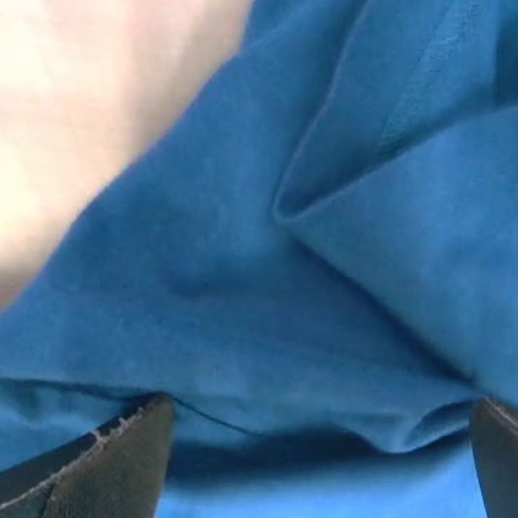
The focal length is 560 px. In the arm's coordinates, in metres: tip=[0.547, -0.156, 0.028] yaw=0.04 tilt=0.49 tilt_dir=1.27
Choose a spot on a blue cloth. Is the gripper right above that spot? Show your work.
Blue cloth: pixel (395, 223)
Where the gripper would land: (325, 404)
Error right in the picture ≈ 0.016 m
Error up in the picture ≈ 0.049 m
Picture right, in the arm's axes = (cos(yaw), sin(yaw)) = (cos(0.04), sin(0.04)) = (0.999, 0.040)
Picture up, in the arm's axes = (-sin(yaw), cos(yaw)) = (-0.040, 0.999)
Move = error right * picture right + error up * picture up = 0.016 * (0.999, 0.040) + 0.049 * (-0.040, 0.999) = (0.014, 0.050) m
New position = tip + move = (0.547, -0.156) + (0.014, 0.050) = (0.561, -0.106) m
Distance to move = sqrt(0.014^2 + 0.050^2) = 0.052 m
Lined up (within 0.02 m)? 0.052 >= 0.02, so no
